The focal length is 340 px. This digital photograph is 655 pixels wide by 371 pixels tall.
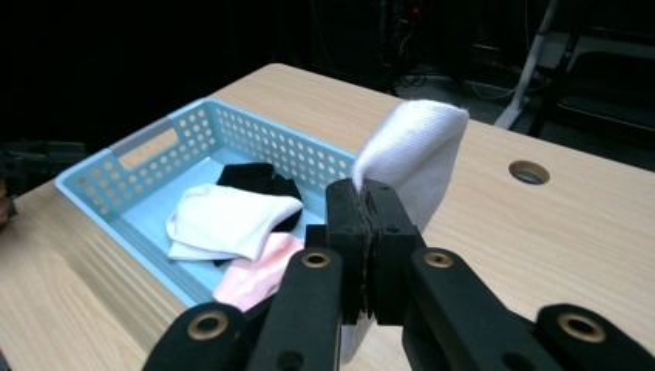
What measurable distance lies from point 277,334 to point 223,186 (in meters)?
0.366

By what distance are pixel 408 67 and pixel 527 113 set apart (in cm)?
67.0

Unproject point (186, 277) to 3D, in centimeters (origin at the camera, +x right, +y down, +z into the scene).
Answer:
(-14.7, 9.7, 35.0)

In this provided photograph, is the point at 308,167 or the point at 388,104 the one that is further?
the point at 388,104

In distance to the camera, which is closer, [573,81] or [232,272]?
[232,272]

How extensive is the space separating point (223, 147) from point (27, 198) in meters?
0.271

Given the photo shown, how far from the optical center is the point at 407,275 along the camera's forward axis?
7.3 cm

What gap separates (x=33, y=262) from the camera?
0.379 m

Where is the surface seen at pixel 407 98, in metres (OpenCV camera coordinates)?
(0.420, -0.456, 1.760)

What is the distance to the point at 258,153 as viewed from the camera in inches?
17.97

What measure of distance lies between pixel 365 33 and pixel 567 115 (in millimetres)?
856

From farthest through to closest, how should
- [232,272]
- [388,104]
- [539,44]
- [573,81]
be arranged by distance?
[539,44] → [573,81] → [388,104] → [232,272]

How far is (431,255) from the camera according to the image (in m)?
0.072

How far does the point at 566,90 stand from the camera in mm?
979

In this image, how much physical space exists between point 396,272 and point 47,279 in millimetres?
434

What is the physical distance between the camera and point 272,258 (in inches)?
13.30

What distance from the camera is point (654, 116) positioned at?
2.831ft

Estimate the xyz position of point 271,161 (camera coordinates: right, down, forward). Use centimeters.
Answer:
(-7.4, -3.1, 44.8)

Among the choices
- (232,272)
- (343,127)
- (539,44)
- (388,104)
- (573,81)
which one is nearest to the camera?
(232,272)

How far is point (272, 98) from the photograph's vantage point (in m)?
0.622

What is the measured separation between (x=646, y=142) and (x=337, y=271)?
1163mm

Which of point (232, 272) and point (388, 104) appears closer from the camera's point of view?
point (232, 272)

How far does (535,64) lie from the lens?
4.643ft
